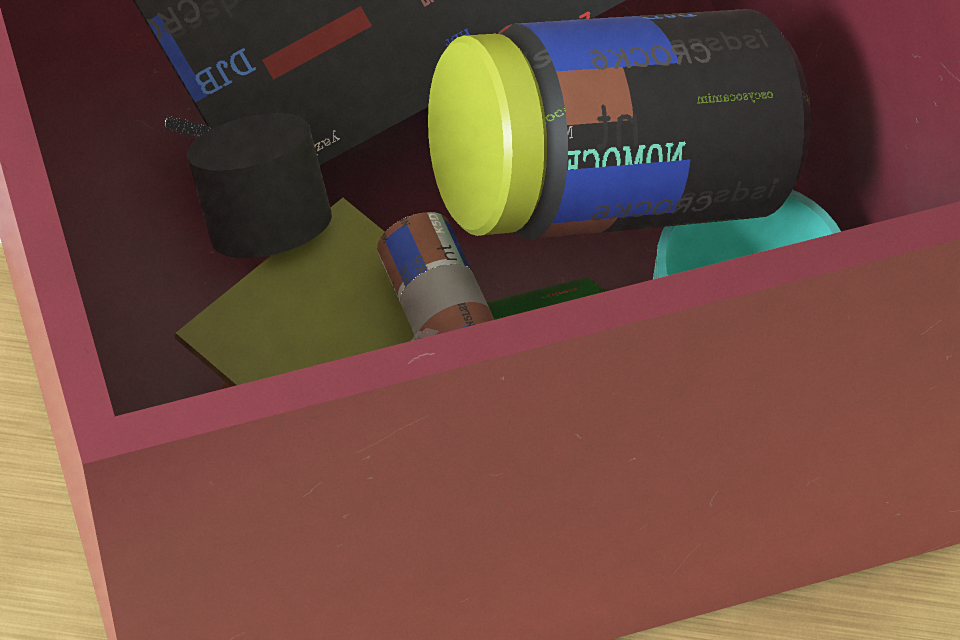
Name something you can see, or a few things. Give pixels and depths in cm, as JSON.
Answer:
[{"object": "cylinder", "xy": [259, 185], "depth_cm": 98.4}]

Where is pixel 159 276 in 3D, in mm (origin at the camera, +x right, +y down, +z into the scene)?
(-117, -16, 1092)

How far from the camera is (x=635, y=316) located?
2.745 feet

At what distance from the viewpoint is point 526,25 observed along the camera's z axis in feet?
3.15

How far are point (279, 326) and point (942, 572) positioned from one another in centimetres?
25.1

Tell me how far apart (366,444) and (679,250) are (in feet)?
0.74

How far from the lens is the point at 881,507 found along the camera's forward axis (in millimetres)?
1000

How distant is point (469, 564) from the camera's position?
93.9 cm

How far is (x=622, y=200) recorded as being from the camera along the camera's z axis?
37.61 inches

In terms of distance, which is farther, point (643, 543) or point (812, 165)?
point (812, 165)

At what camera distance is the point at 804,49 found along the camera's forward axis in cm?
105.9

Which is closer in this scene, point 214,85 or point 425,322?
point 425,322

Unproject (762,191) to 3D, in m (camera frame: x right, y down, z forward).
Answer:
(0.093, -0.042, 0.977)

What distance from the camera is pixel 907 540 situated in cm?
103.2

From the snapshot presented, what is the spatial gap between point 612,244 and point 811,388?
0.690 feet

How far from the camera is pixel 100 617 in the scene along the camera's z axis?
1.03m

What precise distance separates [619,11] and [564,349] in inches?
13.67
